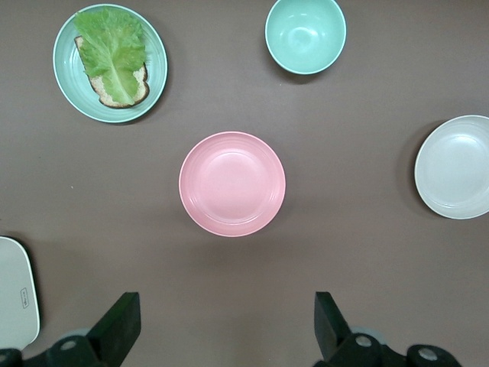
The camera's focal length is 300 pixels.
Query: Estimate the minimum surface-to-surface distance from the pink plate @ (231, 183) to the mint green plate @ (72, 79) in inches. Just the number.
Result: 4.2
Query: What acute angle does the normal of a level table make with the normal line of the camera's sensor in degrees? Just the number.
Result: 8
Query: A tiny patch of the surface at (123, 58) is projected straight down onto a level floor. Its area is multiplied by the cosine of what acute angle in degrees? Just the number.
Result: 20
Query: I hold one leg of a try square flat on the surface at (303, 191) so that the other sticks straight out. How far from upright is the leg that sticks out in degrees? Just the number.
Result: 0
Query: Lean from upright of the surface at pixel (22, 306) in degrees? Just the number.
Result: 13
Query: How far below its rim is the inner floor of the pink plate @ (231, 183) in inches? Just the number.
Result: 0.8
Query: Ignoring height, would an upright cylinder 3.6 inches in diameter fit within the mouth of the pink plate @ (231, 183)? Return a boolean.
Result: true
